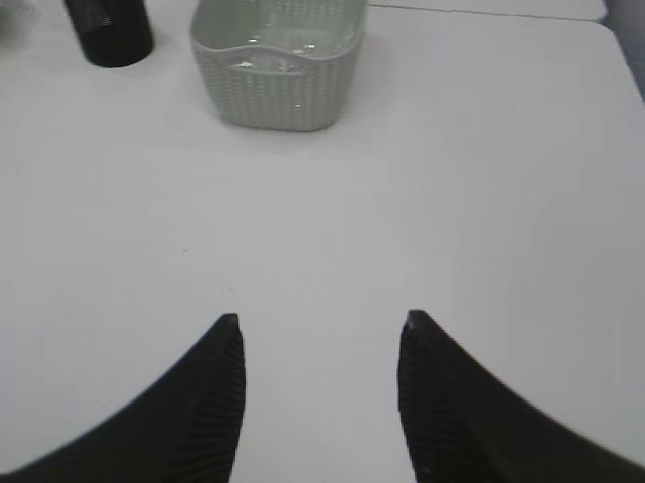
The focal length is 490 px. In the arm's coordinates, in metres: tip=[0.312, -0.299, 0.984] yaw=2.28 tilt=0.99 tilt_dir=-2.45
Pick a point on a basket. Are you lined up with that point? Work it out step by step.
Basket: pixel (277, 96)
Going straight down, the gripper lands at: (305, 456)
Gap right in the image ≈ -0.026 m
Gap up in the image ≈ 0.290 m
Image right, in the arm's axes = (cos(yaw), sin(yaw)) = (cos(2.28), sin(2.28)) = (-0.651, 0.759)
Image up, in the arm's axes = (-sin(yaw), cos(yaw)) = (-0.759, -0.651)
Move = gap right · image right + gap up · image up = -0.026 · (-0.651, 0.759) + 0.290 · (-0.759, -0.651) = (-0.203, -0.209) m
Goal = tip + move = (0.312, -0.299) + (-0.203, -0.209) = (0.109, -0.508) m
Length of the move = √((-0.203)² + (-0.209)²) = 0.291 m
Lined up (within 0.02 m)? 0.291 ≥ 0.02, so no
